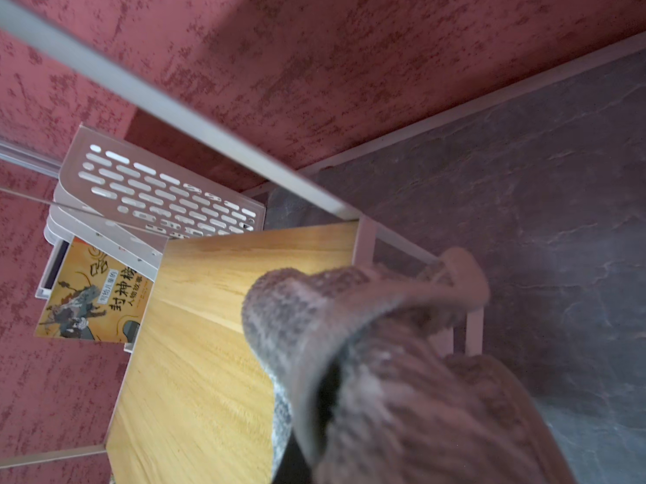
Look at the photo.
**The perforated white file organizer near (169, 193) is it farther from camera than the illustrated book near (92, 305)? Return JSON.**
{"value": false}

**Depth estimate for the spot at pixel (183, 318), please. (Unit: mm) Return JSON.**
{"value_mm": 244}

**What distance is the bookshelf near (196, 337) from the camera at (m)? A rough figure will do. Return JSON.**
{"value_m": 0.22}

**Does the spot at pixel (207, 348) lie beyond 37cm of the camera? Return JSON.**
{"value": false}

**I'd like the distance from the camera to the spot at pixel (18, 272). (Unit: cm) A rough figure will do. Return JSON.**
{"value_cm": 66}

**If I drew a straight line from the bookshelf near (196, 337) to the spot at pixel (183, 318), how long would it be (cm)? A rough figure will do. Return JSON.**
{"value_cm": 4}

